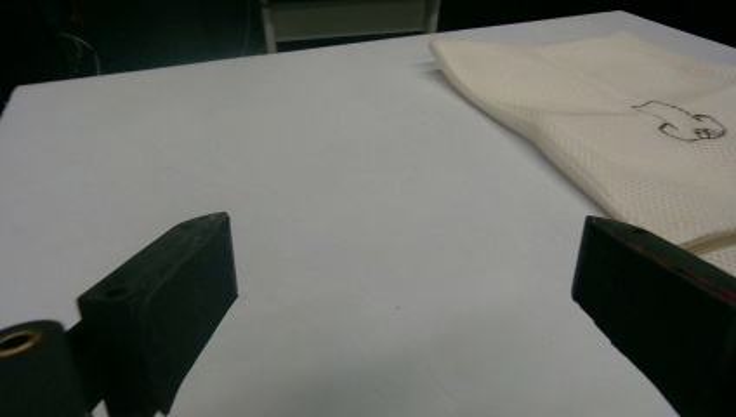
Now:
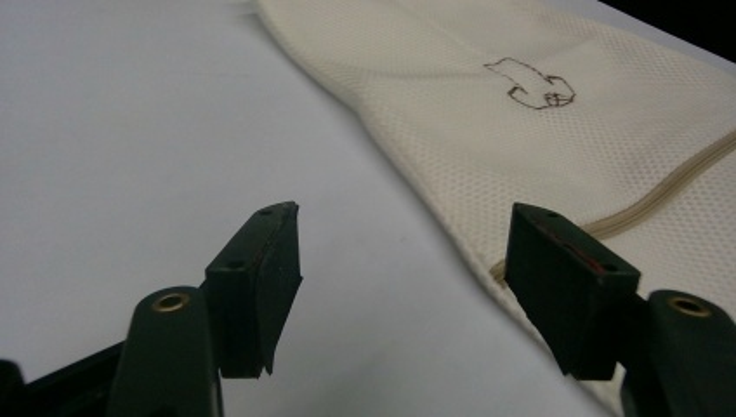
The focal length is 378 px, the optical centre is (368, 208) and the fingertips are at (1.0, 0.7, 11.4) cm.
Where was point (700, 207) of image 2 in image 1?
out of view
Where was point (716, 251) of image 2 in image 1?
out of view
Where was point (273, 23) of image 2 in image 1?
[455, 75]
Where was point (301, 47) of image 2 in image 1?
[480, 93]
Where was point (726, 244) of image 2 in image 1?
out of view
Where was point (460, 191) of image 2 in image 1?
[632, 196]
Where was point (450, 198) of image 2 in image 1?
[624, 200]
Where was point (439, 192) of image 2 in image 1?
[614, 196]
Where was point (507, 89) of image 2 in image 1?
[658, 125]
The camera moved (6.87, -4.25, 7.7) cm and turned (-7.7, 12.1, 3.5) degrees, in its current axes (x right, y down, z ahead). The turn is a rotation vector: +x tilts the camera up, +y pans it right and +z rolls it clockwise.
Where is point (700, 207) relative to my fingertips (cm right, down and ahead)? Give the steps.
In image 1: out of view, so can't triangulate
Depth by eye ≈ 20.7 cm
Right of the camera ≈ 18.4 cm
Down from the camera ≈ -0.1 cm
Offset = (right, down, depth) − fingertips = (18.4, -0.1, 20.7) − (1.0, 0.7, 11.4) = (17.4, -0.8, 9.3) cm
Between the fingers? no
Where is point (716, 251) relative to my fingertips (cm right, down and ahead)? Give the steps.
In image 1: out of view, so can't triangulate
Depth by eye ≈ 19.4 cm
Right of the camera = (x − centre x) × depth ÷ focal length = (716 − 368) × 19.4 ÷ 378 = 17.9 cm
Down from the camera = (y − centre y) × depth ÷ focal length = (251 − 208) × 19.4 ÷ 378 = 2.2 cm
Offset = (right, down, depth) − fingertips = (17.9, 2.2, 19.4) − (1.0, 0.7, 11.4) = (16.9, 1.5, 8.0) cm
Between the fingers? no
